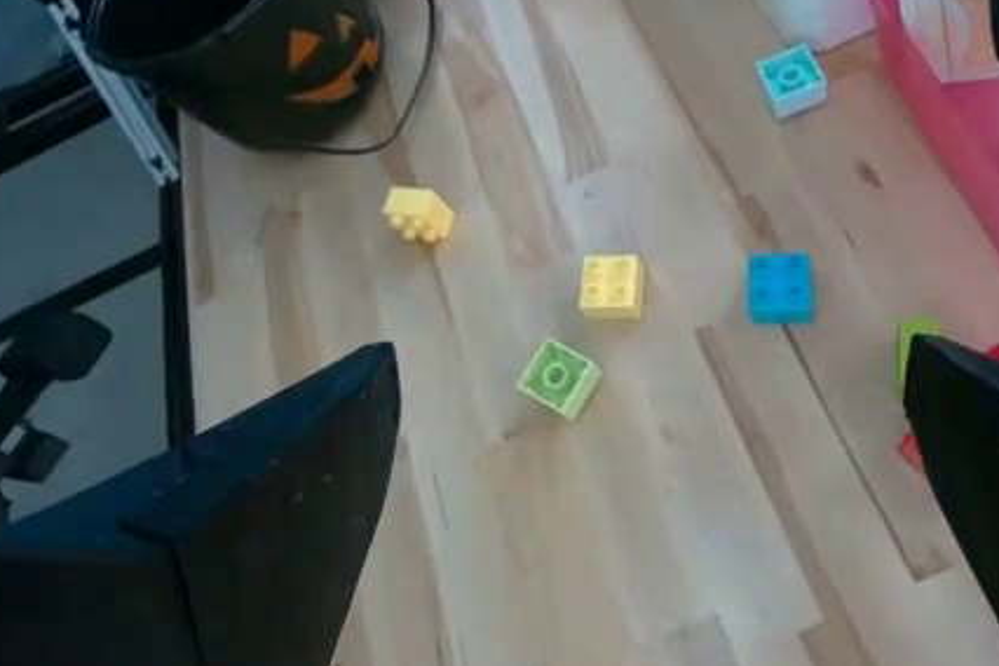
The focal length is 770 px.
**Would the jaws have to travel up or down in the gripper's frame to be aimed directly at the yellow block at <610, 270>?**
Down

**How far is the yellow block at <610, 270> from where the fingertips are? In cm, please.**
32.3 cm

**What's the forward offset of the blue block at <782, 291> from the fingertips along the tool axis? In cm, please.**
26.8 cm

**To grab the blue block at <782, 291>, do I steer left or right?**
Right

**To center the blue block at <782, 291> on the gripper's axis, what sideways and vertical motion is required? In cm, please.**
8.3 cm to the right and 10.3 cm down

